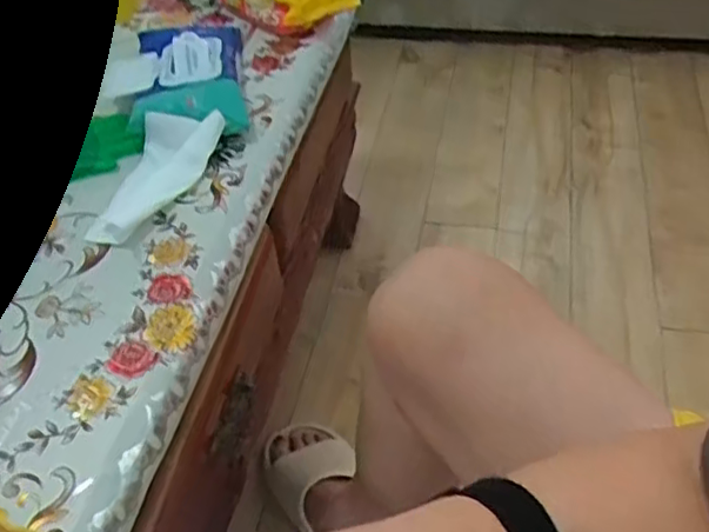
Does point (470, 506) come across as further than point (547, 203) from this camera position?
No

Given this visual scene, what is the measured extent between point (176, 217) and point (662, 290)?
0.80m

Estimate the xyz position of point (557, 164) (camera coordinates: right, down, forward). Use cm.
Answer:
(35.8, -17.9, 125.3)

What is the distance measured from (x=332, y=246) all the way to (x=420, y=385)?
0.68 m

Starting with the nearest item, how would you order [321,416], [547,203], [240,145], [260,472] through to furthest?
[240,145] < [260,472] < [321,416] < [547,203]

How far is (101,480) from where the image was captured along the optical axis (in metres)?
0.44

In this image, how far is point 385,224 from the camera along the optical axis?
1.15m

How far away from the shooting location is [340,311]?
3.645ft

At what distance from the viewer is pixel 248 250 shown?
0.60 metres

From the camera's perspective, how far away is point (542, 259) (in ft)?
3.77

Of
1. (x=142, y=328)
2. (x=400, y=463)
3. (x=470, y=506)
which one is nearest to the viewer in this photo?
(x=470, y=506)

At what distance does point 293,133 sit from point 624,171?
0.76 meters

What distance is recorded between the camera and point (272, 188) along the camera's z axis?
0.65 m

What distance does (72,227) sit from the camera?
0.59 metres

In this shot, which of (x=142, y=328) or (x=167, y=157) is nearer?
(x=142, y=328)

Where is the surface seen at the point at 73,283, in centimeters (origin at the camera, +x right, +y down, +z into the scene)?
(-21.7, 1.3, 54.8)

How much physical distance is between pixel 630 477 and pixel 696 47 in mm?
1279

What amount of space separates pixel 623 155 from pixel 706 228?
0.19 m

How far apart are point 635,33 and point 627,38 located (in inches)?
0.67

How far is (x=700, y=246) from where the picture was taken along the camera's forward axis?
1.12m

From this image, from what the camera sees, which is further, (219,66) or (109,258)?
(219,66)

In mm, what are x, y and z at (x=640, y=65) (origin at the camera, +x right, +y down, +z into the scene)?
(544, -382, 1354)

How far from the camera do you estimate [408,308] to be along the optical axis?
0.46 meters
